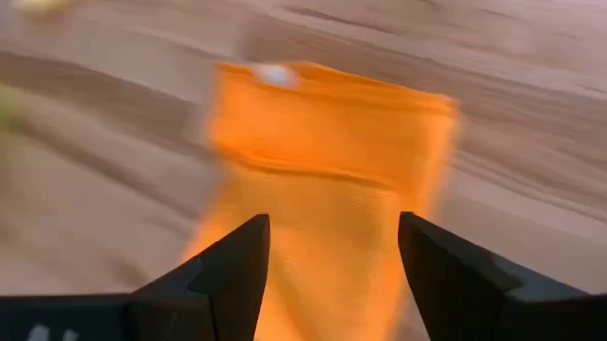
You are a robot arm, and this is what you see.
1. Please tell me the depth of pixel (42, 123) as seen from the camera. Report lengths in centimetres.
approx. 32.3 cm
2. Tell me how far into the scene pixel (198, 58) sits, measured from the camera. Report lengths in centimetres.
approx. 27.0 cm
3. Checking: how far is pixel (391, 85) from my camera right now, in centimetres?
approx. 21.8 cm
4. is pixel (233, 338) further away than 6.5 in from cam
no
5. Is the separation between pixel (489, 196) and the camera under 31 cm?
yes
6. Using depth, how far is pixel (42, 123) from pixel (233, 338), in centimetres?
approx. 36.0 cm
